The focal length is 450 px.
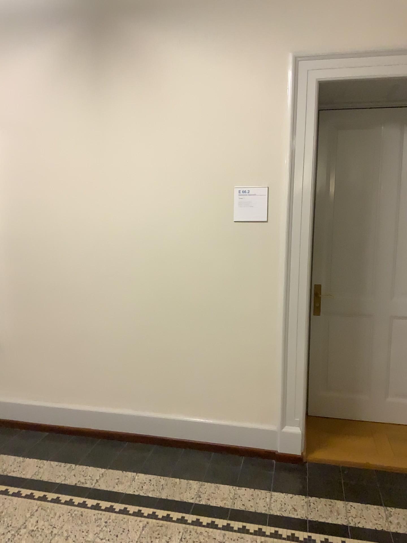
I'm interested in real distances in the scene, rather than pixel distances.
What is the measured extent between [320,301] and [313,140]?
4.05 feet

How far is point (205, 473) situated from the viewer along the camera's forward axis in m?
2.72

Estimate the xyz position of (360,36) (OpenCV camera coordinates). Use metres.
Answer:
(0.90, -1.30, 2.57)

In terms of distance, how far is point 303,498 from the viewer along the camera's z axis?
2.48 m

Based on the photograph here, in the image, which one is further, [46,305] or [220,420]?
[46,305]

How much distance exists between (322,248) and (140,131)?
1.56m

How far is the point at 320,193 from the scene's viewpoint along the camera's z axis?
3334 mm

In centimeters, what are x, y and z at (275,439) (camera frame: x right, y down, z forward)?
(47, 111, 290)

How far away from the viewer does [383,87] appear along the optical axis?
275cm

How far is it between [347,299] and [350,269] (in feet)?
0.73

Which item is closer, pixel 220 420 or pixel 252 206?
pixel 252 206

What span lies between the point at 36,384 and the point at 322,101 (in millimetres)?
2842

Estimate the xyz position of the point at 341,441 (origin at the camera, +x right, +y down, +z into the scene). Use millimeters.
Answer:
(938, 1187, 3059)

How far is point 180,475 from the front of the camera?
2691 mm

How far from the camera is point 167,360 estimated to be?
307cm

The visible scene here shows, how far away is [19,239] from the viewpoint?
322 cm

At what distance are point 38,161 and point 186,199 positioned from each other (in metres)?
1.09

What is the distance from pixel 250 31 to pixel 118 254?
1.61 metres

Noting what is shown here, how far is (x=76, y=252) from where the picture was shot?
10.3 feet

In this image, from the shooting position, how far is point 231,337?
9.68ft

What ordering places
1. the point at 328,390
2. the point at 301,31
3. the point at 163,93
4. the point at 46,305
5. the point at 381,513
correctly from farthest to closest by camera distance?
the point at 328,390, the point at 46,305, the point at 163,93, the point at 301,31, the point at 381,513

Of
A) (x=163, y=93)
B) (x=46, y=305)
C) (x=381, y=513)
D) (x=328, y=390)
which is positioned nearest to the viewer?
(x=381, y=513)

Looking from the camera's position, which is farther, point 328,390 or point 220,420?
point 328,390
